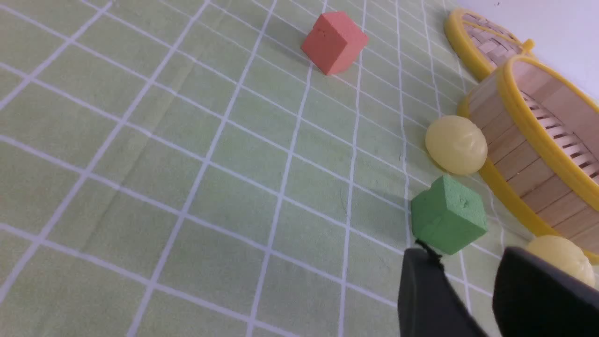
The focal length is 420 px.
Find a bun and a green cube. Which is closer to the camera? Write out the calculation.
Bun: at (564, 259), depth ≈ 30.8 cm
Green cube: at (449, 214), depth ≈ 27.3 cm
Comparison: 27.3 < 30.8
Closer to the camera: green cube
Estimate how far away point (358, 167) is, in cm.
30.4
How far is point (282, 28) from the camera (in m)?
0.367
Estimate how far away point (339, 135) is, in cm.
31.6
